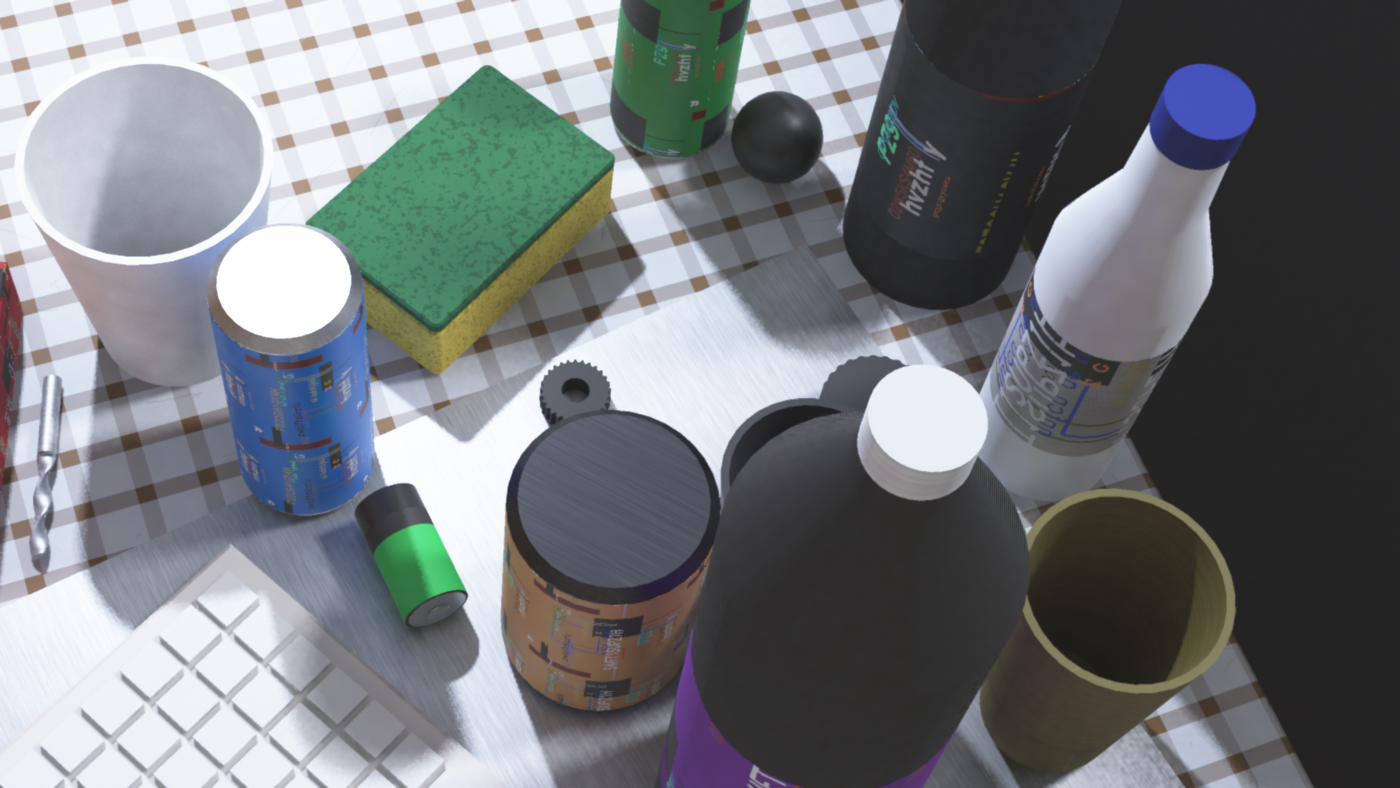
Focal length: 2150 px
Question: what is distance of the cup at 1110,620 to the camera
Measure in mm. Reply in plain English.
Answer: The range from the camera to the cup at 1110,620 is 813 mm.

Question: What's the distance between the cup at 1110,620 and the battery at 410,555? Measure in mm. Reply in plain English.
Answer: From the cup at 1110,620 to the battery at 410,555 it is 265 mm.

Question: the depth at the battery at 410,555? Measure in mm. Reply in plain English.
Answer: From the lens, the battery at 410,555 is about 810 mm away.

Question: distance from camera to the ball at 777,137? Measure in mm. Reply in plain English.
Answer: From the look of it, the ball at 777,137 is 908 mm from the camera.

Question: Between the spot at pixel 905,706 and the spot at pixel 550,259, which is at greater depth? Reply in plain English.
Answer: Between the spot at pixel 905,706 and the spot at pixel 550,259, the one lying at greater depth is the spot at pixel 550,259.

